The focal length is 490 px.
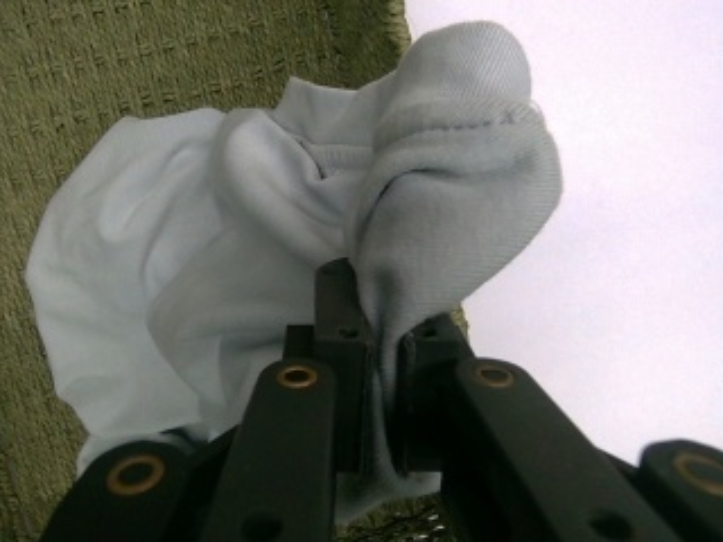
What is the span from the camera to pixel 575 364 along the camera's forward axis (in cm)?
33.4

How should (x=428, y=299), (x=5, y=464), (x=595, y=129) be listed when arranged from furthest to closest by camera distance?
(x=595, y=129) > (x=5, y=464) > (x=428, y=299)

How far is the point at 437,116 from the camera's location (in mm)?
94

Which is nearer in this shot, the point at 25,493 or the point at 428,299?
the point at 428,299

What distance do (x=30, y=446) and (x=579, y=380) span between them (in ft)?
1.126

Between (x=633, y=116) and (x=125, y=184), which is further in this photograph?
(x=633, y=116)

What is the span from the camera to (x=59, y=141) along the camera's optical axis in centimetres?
25.3

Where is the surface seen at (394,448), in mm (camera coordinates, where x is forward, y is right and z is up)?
(89, 6, -32)

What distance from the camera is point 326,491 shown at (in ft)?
0.172

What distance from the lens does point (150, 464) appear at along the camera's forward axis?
0.057m

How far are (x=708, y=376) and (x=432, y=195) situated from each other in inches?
13.90

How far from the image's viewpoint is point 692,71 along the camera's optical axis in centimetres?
32.9

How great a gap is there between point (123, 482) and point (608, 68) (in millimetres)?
353

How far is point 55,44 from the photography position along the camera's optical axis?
248 millimetres

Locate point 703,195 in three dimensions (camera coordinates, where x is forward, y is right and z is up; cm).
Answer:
(34.0, 22.2, 5.0)

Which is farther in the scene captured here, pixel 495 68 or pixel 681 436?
pixel 681 436

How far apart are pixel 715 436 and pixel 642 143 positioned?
8.21 inches

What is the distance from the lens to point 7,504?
0.860 feet

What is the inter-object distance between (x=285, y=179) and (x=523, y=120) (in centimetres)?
8.8

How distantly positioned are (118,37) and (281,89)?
0.093 metres

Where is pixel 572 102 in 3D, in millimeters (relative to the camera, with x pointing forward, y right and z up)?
(316, 130, 105)

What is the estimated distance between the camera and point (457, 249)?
9.0cm

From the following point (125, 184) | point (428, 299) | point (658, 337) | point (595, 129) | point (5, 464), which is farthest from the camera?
point (658, 337)
